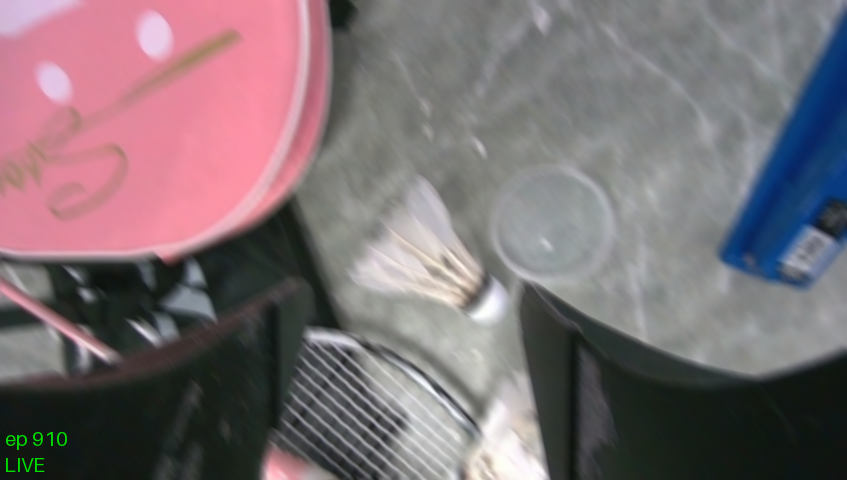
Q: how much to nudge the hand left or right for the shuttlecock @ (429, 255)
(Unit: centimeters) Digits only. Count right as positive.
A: 0.5
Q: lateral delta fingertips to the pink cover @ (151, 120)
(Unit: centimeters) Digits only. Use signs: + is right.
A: -13.8
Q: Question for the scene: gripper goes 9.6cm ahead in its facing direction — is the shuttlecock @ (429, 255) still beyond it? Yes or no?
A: No.
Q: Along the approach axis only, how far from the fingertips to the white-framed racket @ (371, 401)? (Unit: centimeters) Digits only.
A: 1.7
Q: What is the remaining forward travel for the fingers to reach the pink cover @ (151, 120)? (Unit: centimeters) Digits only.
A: 10.5
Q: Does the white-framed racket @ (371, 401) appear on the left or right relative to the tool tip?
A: left
